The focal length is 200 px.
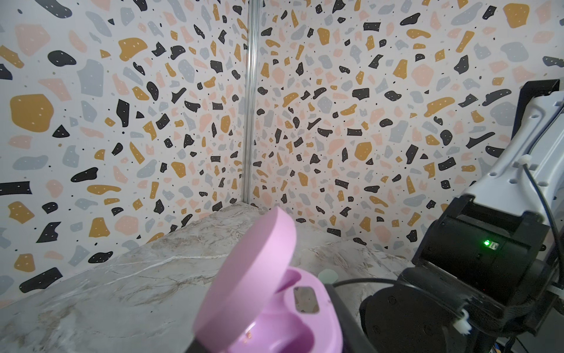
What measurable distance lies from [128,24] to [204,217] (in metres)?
0.581

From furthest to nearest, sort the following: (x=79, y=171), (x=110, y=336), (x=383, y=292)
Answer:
(x=79, y=171) → (x=110, y=336) → (x=383, y=292)

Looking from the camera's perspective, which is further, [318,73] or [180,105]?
[318,73]

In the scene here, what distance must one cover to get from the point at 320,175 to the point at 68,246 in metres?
0.751

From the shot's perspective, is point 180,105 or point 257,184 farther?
point 257,184

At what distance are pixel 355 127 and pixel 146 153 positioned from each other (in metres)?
0.669

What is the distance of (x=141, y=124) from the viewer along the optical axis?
520 millimetres

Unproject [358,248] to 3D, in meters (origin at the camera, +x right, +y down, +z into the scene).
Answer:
(0.273, 0.206, 0.670)

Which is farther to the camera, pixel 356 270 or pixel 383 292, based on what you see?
pixel 356 270

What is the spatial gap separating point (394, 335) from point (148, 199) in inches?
25.26

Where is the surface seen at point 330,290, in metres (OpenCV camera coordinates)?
(0.021, 0.041, 0.080)

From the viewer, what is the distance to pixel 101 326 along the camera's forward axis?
0.349 m

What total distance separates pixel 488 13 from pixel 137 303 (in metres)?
1.049

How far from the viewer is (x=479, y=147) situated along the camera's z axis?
56.4 centimetres

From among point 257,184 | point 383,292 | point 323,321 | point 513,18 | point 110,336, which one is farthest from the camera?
point 257,184

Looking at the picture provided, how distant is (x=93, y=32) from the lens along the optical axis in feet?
1.327

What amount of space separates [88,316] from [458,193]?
96.6 cm

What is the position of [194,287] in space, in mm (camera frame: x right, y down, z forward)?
(-191, 220, 449)

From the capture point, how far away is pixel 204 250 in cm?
57.3

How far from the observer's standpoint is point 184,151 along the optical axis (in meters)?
0.651

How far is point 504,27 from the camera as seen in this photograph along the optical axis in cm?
49.9

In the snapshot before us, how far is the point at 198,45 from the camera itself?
603 mm

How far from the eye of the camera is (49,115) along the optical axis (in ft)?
1.239
